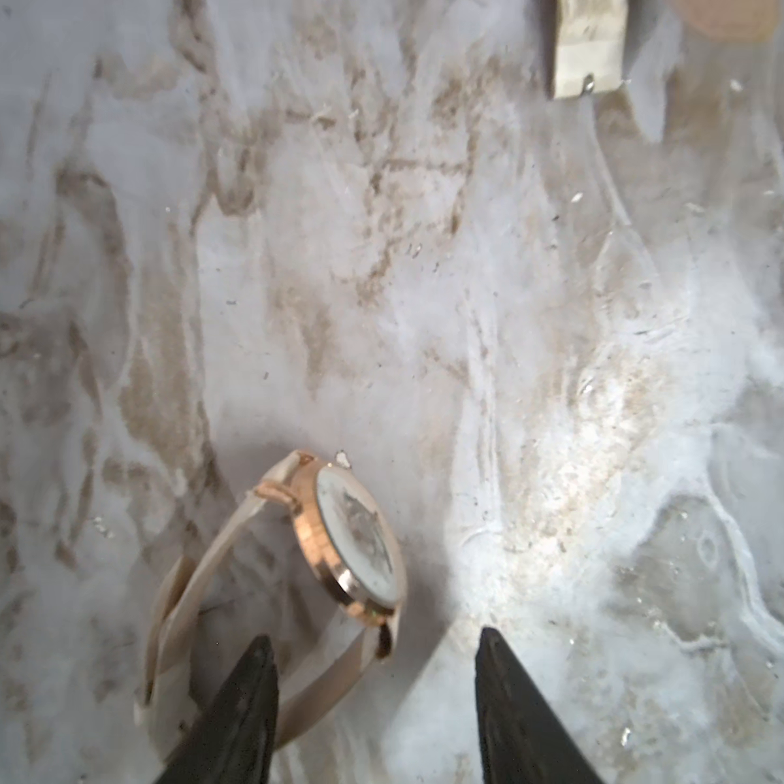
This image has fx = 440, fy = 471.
Which way and how far, horizontally and vertically, to line the fingers up with the rose-gold beige-strapped watch at x=308, y=491 (inches)? Digits only. Use signs: + is left and up. -> (+0.4, +1.5)
If I'm looking through this camera, how far away is the rose-gold beige-strapped watch at x=308, y=491 (inches)? Digits only. -> 3.2
